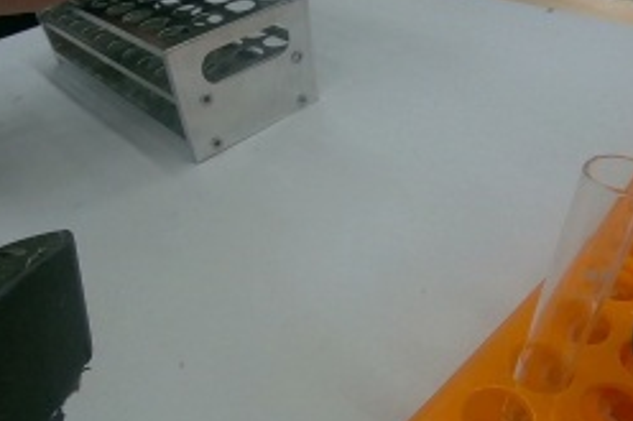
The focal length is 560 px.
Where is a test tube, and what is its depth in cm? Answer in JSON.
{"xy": [616, 184], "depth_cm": 12.1}
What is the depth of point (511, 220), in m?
0.28
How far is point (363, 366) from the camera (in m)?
0.23
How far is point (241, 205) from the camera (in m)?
0.31
